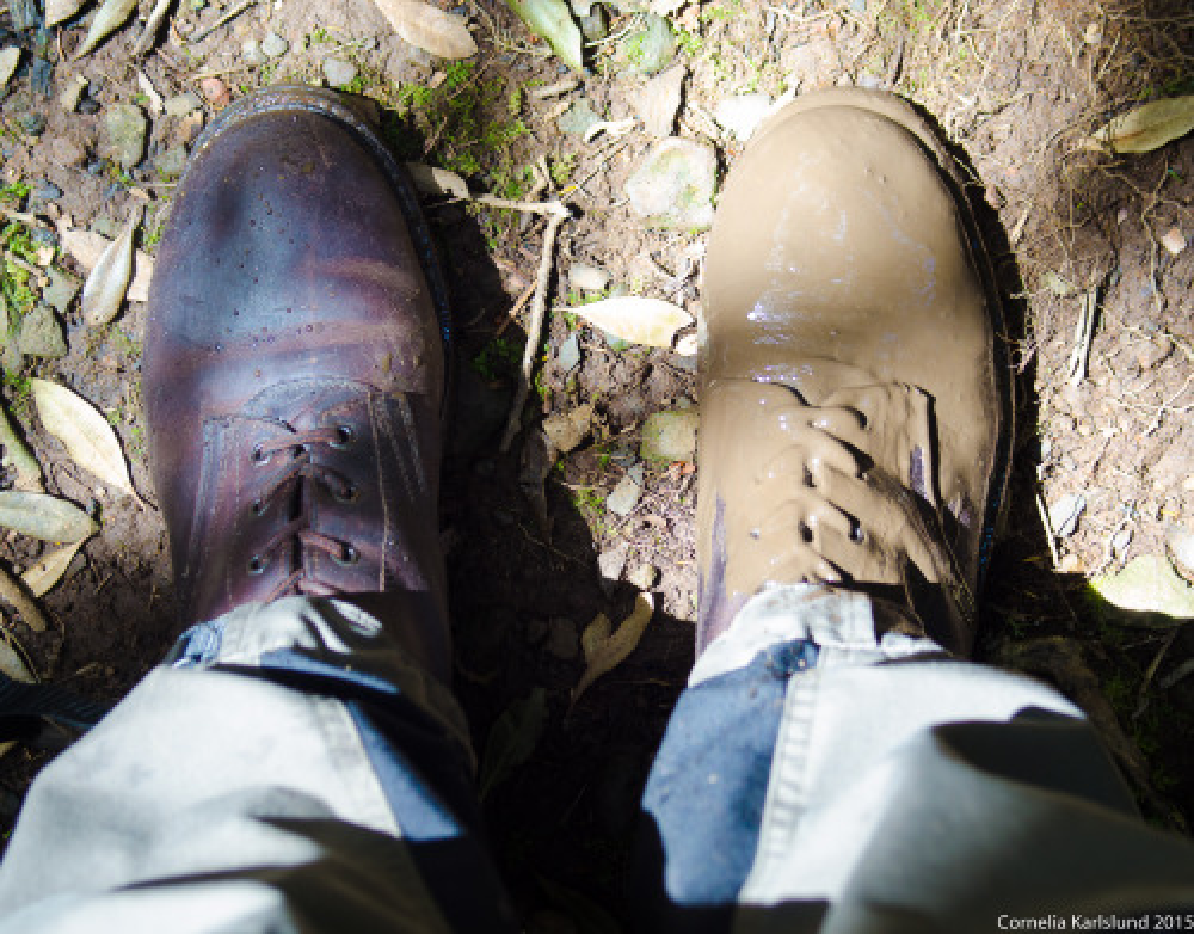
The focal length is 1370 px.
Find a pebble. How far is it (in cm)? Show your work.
Pixel: (674, 185)
Endpoints: (657, 228), (693, 142)
Apparent size = sqrt((693 - 657)^2 + (228 - 142)^2) = 93 px
Physical size ≈ 3.6 cm
Depth = focal length * physical size / apparent size = 1370 * 3.6 / 93 = 53.0 cm
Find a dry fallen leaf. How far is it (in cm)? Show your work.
Pixel: (636, 318)
Endpoints: (569, 309), (691, 323)
Apparent size = sqrt((691 - 569)^2 + (323 - 309)^2) = 123 px
Physical size ≈ 4.7 cm
Depth = focal length * physical size / apparent size = 1370 * 4.7 / 123 = 52.3 cm
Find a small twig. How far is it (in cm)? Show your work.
Pixel: (536, 316)
Endpoints: (505, 452), (557, 204)
Apparent size = sqrt((557 - 505)^2 + (452 - 204)^2) = 253 px
Physical size ≈ 9.9 cm
Depth = focal length * physical size / apparent size = 1370 * 9.9 / 253 = 53.6 cm
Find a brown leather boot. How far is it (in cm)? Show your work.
Pixel: (297, 371)
Endpoints: (278, 89), (316, 591)
Apparent size = sqrt((316 - 278)^2 + (591 - 89)^2) = 503 px
Physical size ≈ 18.8 cm
Depth = focal length * physical size / apparent size = 1370 * 18.8 / 503 = 51.2 cm
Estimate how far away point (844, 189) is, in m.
0.503
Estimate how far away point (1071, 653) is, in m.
0.499
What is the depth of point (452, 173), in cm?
54.0
